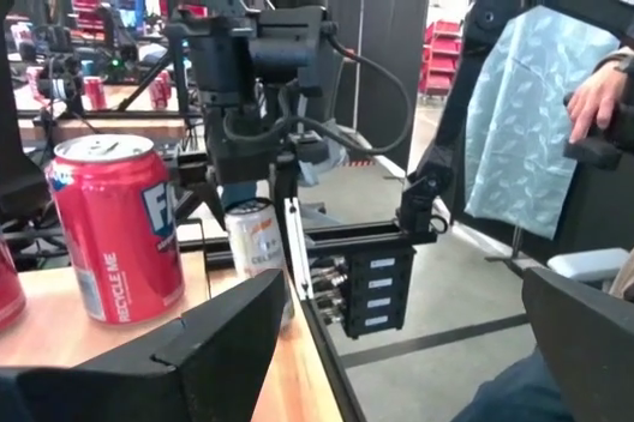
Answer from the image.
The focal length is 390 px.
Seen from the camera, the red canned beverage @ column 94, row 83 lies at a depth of 58.2 in.
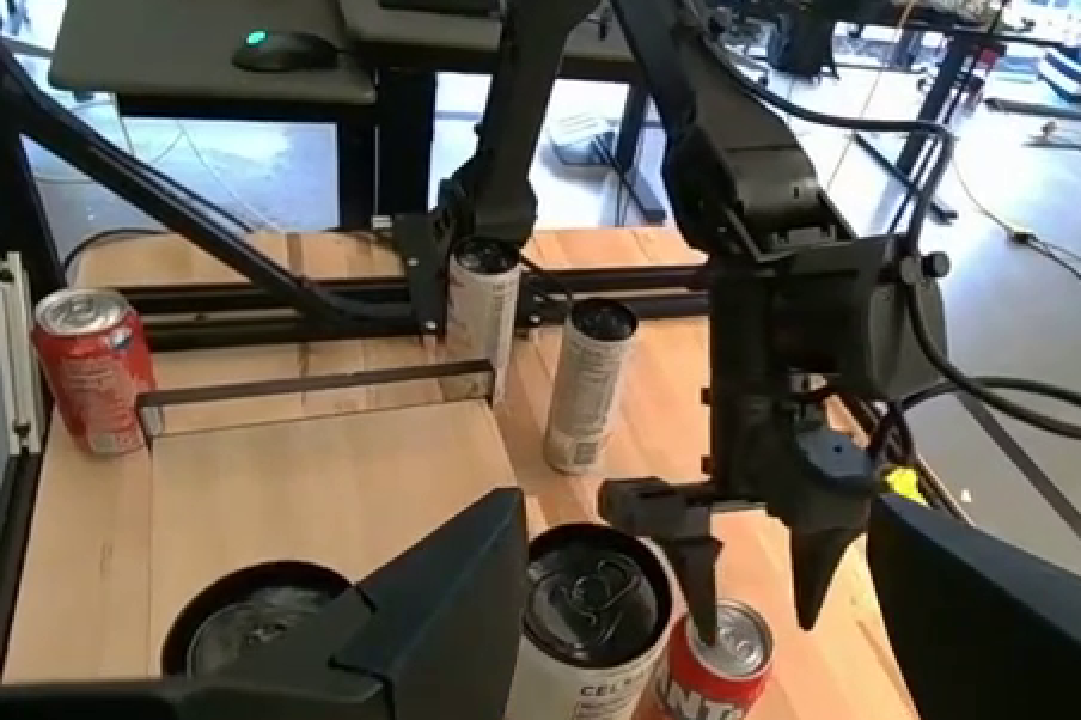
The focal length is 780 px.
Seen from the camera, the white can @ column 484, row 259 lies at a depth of 25.1 in.
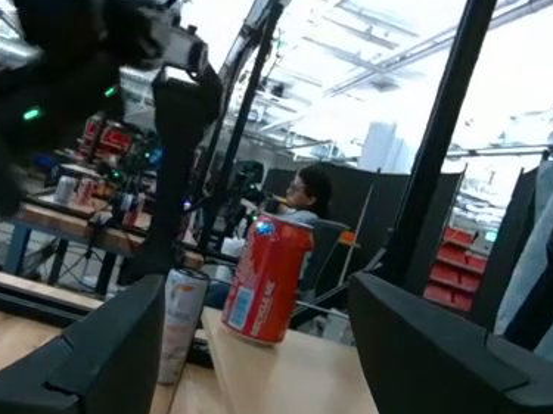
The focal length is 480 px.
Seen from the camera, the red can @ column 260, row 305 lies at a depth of 17.9 in.
